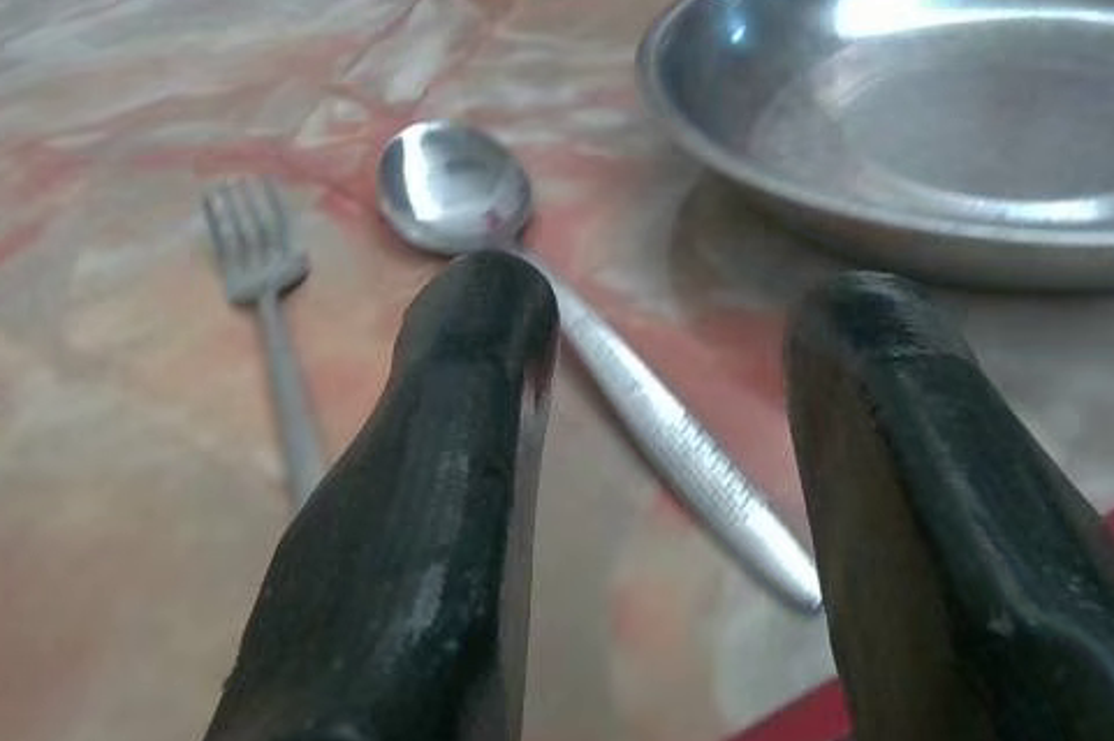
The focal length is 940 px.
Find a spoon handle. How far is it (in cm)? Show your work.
Pixel: (682, 452)
Edges: (641, 455), (688, 413)
Size in pixels = √((688 - 641)² + (455 - 413)²) = 63 px
Actual size ≈ 1.3 cm
Distance = focal length × actual size / size in pixels = 940 × 1.3 / 63 = 19.4 cm
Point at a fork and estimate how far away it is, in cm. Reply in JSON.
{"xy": [260, 255], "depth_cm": 26.7}
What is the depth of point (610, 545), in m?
0.168
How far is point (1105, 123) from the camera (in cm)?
24.6
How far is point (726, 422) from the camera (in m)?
0.187
